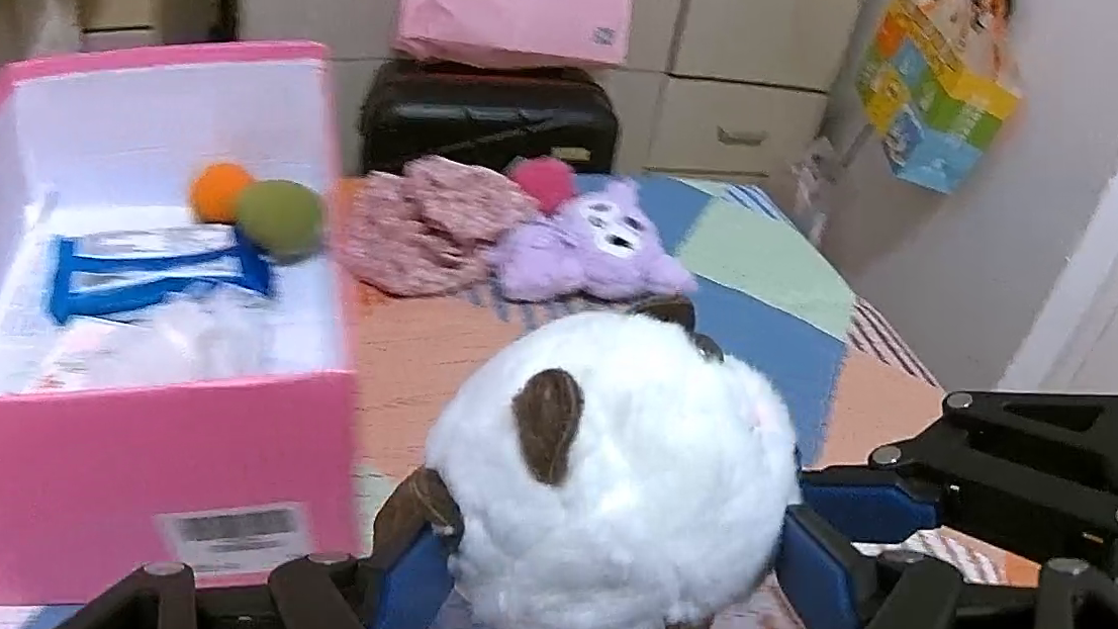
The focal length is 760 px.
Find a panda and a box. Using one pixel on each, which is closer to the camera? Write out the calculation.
Panda: pixel (617, 472), depth ~ 13.3 cm
Box: pixel (96, 469), depth ~ 18.5 cm
Comparison: 13.3 < 18.5
Closer: panda
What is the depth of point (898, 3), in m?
1.011
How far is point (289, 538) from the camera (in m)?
0.234
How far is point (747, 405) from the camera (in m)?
0.146
